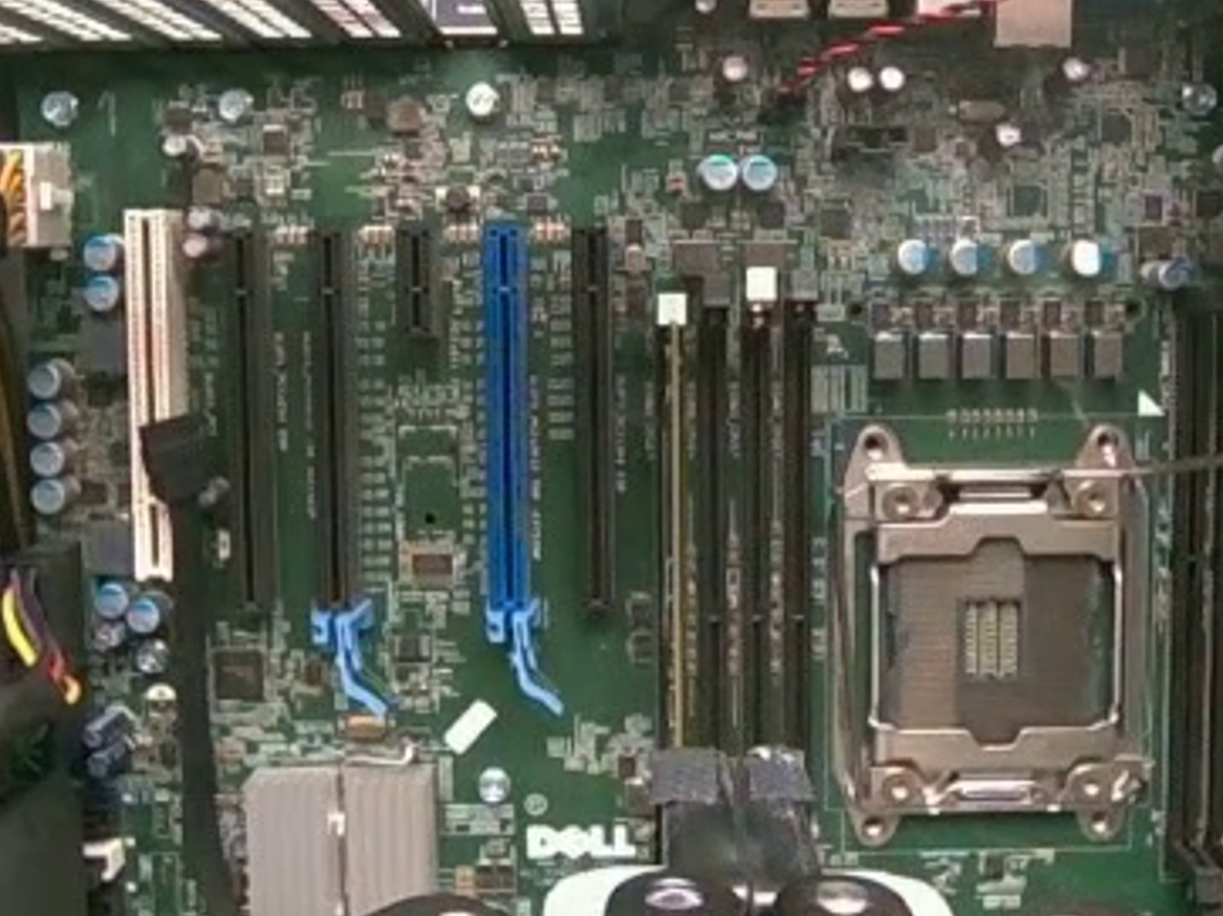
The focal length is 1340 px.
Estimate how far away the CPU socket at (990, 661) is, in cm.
33.1
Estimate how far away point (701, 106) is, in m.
0.319
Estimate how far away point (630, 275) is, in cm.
32.0
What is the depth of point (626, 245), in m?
0.320
